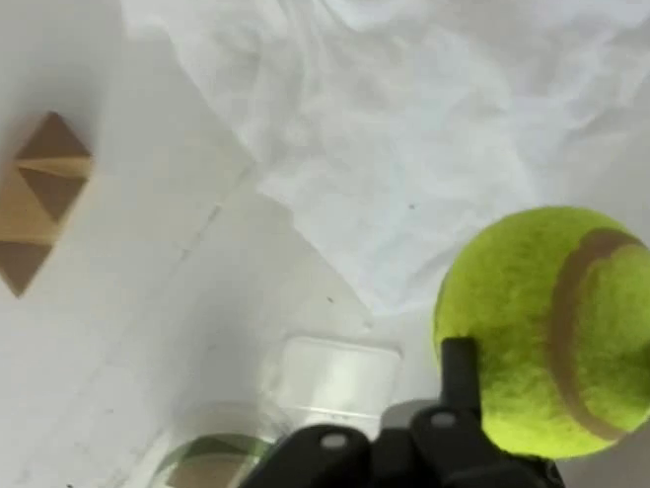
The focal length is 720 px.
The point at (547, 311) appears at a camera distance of 150 mm.
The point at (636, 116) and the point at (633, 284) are 149 mm apart.
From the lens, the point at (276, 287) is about 309 mm away.
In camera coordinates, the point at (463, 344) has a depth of 153 mm.
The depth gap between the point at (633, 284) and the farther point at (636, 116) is 124 mm.
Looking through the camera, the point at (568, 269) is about 154 mm away.
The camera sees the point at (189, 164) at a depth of 289 mm.
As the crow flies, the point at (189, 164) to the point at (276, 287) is 60 mm.
